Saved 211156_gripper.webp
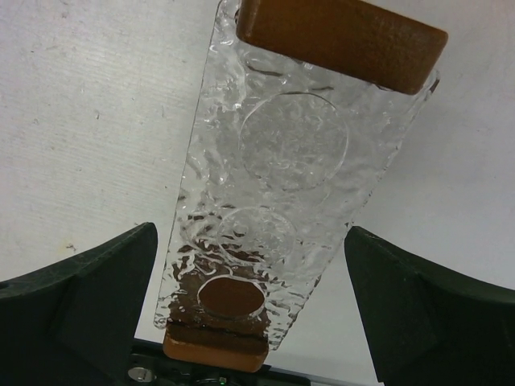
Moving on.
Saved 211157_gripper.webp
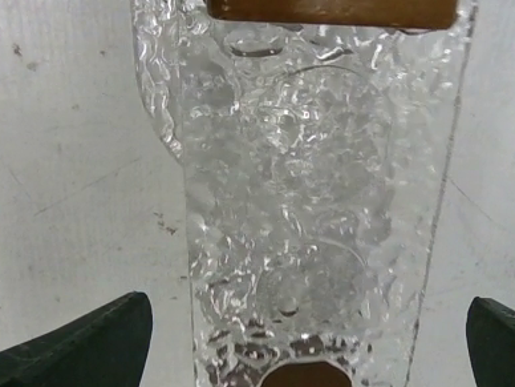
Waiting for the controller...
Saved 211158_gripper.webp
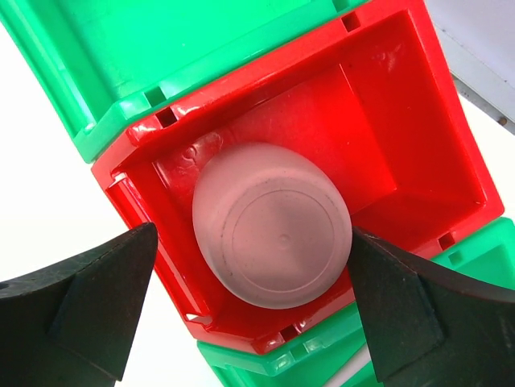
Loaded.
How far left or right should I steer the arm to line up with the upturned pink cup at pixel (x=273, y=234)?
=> right by 0.9 centimeters
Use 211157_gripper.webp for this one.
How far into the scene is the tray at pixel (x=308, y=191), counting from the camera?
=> about 14.3 centimeters
